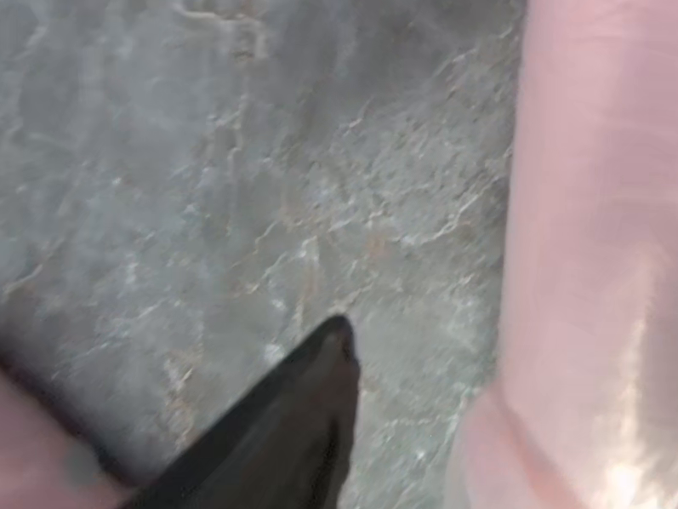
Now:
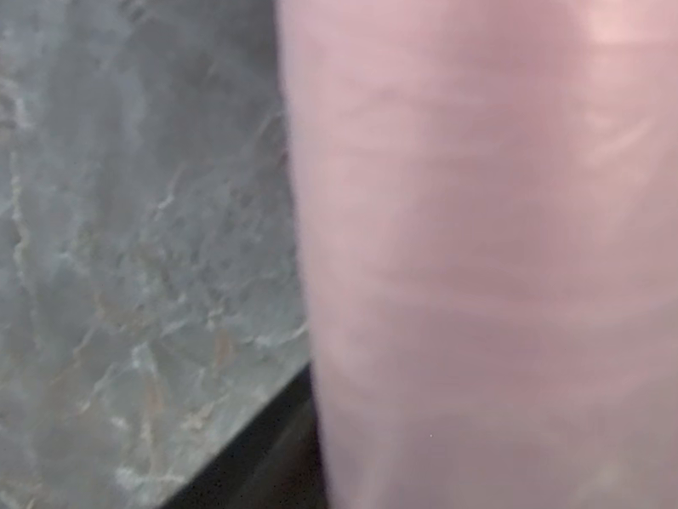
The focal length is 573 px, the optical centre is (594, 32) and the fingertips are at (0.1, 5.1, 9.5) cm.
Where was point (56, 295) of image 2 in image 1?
[252, 192]
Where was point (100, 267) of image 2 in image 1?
[293, 171]
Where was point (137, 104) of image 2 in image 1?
[349, 45]
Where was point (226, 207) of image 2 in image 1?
[401, 129]
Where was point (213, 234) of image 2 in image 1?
[386, 150]
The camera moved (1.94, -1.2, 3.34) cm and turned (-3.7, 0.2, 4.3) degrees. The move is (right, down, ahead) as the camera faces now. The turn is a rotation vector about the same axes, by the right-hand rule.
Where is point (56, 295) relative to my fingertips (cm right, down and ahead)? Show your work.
Match in image 1: (252, 192)
Lens distortion: small
With the camera's turn undone = (252, 192) rotated by (3.7, -0.2, -4.3) degrees = (267, 178)
Shift in x = 267 - 56 = 211 px
Pixels from centre = 267 - 594 = -327 px
Depth = (focal length * move right - pixels from centre * move ahead) / shift = (573 * 1.94 - (-327) * 3.34) / 211 = (1111.62 - (-1092.18)) / 211 = 2203.8 / 211 = 10.4 cm
Right of the camera ~ -9.8 cm
Down from the camera ~ 4.5 cm
From the fingertips = (right, down, depth) - fingertips = (-9.8, 4.5, 10.4) - (0.1, 5.1, 9.5) = (-9.9, -0.6, 0.9) cm
Between the fingers? no
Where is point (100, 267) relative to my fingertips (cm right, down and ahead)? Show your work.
Match in image 1: (293, 171)
Lens distortion: small
With the camera's turn undone = (293, 171) rotated by (3.7, -0.2, -4.3) degrees = (305, 154)
Shift in x = 305 - 100 = 205 px
Pixels from centre = 305 - 594 = -289 px
Depth = (focal length * move right - pixels from centre * move ahead) / shift = (573 * 1.94 - (-289) * 3.34) / 205 = (1111.62 - (-965.26)) / 205 = 2076.88 / 205 = 10.1 cm
Right of the camera ~ -8.7 cm
Down from the camera ~ 3.9 cm
From the fingertips = (right, down, depth) - fingertips = (-8.7, 3.9, 10.1) - (0.1, 5.1, 9.5) = (-8.8, -1.2, 0.6) cm
Between the fingers? no
